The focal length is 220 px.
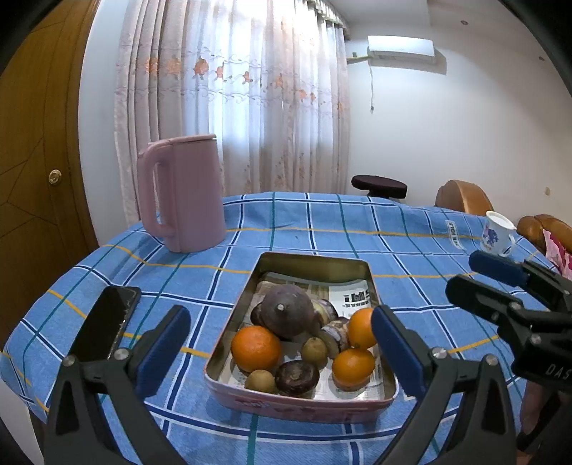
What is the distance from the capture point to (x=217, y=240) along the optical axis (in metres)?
0.42

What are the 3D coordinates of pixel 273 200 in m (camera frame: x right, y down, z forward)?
(-0.015, -0.102, 0.502)

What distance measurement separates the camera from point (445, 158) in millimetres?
1823

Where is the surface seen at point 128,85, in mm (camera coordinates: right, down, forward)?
(-603, -632, 533)

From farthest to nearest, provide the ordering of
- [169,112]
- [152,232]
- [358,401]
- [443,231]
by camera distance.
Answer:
[169,112] → [443,231] → [152,232] → [358,401]

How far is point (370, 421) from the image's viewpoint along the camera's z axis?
0.426 ft

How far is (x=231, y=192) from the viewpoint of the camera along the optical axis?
1.29 m

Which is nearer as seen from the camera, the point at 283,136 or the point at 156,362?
the point at 156,362

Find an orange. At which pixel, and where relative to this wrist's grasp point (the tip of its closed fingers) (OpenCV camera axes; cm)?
[256, 348], offset (-2.0, 5.4, 4.1)

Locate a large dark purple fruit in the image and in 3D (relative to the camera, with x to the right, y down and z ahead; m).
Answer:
(288, 315), at (0.007, 0.061, 0.183)

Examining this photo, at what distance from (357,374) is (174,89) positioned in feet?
3.73

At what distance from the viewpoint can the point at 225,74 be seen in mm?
937

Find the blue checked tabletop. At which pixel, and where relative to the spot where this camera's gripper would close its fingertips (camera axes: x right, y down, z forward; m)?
(322, 222), offset (0.094, -0.084, 0.346)

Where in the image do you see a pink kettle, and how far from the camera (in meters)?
(182,193), 0.348 meters

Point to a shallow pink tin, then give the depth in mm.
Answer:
(302, 404), 121 mm

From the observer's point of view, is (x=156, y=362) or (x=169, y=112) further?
(x=169, y=112)

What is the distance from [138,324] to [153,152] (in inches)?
9.82

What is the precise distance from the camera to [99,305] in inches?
8.95

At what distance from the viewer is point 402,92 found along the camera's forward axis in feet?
5.84

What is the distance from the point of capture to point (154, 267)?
1.102 feet

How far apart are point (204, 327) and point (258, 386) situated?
0.360 ft

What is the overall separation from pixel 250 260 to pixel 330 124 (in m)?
2.09

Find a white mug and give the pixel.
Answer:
(498, 233)
